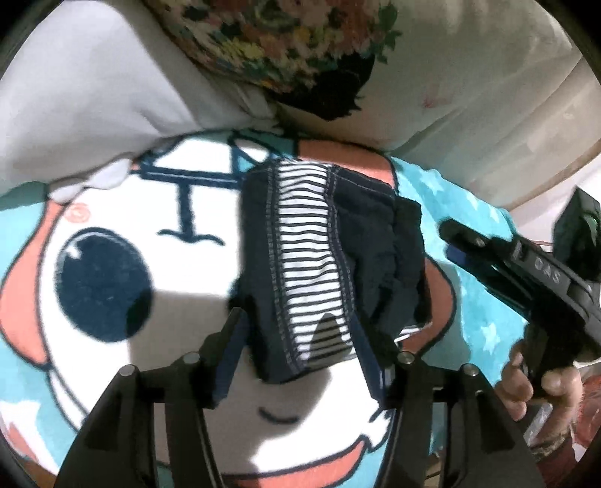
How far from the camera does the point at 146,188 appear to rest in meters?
0.167

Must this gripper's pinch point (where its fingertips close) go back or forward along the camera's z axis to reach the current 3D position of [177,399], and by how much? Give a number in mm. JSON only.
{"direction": "back", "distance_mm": 76}

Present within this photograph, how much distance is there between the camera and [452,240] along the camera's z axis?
14.5 centimetres

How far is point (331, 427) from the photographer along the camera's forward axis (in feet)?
0.479

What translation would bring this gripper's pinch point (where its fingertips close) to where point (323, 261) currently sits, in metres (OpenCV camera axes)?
(0.017, -0.029, 0.024)

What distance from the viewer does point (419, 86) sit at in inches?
5.29

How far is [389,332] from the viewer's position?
138mm

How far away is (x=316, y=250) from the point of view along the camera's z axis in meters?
0.157

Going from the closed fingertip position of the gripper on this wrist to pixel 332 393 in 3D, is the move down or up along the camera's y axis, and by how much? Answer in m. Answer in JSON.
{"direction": "down", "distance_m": 0.078}

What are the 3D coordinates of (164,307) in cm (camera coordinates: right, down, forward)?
(-9.7, 4.0, 14.5)

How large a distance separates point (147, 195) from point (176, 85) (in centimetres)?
9.8

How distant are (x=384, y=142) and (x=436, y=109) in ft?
0.292

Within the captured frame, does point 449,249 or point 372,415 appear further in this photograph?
point 449,249

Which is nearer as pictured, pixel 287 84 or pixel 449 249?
pixel 287 84

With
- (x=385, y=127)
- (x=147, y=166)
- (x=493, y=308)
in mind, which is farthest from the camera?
(x=493, y=308)

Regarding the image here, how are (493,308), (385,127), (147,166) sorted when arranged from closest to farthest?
(147,166)
(385,127)
(493,308)

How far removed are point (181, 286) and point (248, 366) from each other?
7.6cm

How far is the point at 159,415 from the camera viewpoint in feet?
0.361

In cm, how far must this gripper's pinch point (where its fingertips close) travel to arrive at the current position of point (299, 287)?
2.0

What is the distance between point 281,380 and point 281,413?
38 mm

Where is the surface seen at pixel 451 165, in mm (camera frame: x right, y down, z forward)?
(280, -159, 335)

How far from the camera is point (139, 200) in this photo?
16.2cm

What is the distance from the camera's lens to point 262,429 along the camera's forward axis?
5.18 inches

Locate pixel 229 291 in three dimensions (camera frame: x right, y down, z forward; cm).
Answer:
(-5.1, 3.0, 16.5)

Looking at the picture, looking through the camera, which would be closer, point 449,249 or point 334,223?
point 334,223

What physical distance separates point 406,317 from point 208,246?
156 millimetres

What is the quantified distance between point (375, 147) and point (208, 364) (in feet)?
0.978
